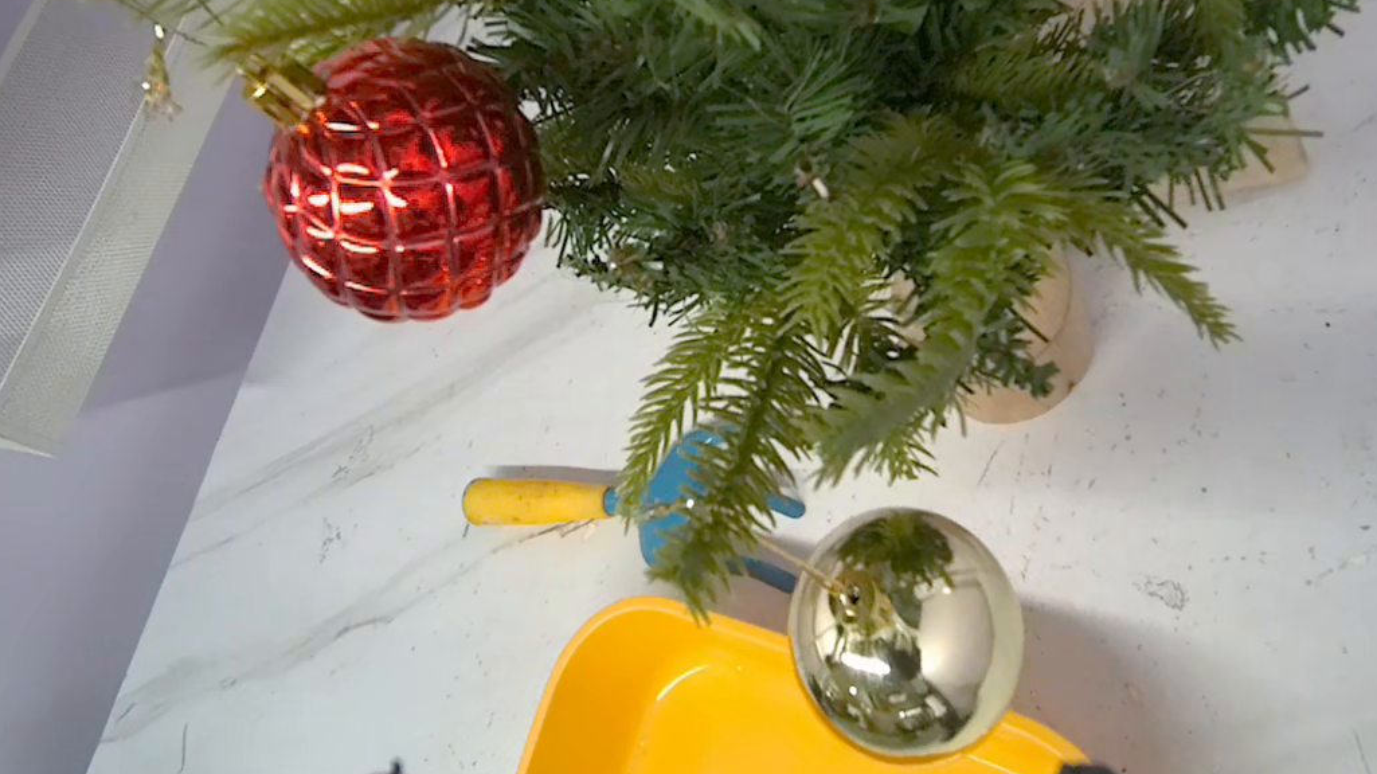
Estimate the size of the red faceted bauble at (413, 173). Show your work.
Physical size ≈ 5.5 cm
Opposite edges: (344, 303), (473, 61)
Size in the image = √((473 - 344)² + (303 - 61)²) = 274 px
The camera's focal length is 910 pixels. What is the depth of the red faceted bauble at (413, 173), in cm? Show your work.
Distance from the camera = focal length · physical size / size in the image = 910 · 5.5 / 274 = 18.3 cm
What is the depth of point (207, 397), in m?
0.752
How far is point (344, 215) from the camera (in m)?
0.180
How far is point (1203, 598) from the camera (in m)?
0.345
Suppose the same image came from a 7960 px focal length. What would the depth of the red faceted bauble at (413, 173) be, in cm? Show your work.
Distance from the camera = focal length · physical size / size in the image = 7960 · 5.5 / 274 = 159.8 cm
